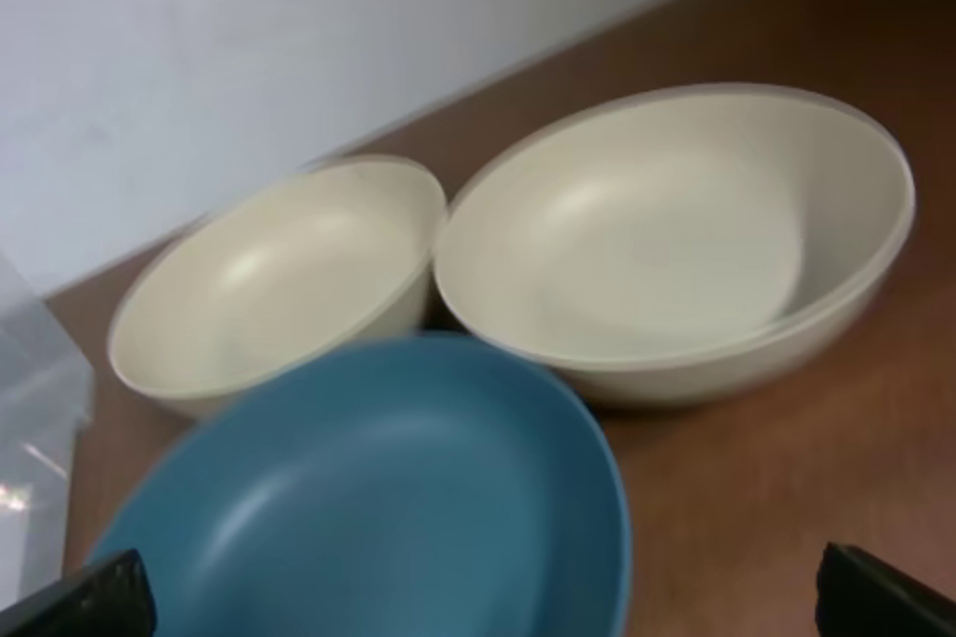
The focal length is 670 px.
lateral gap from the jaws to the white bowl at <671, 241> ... 0.11 metres right
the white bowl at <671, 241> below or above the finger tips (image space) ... above
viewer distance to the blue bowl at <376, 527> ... 0.27 metres
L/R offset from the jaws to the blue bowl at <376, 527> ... 0.04 metres left
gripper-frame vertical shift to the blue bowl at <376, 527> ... 0.11 metres down
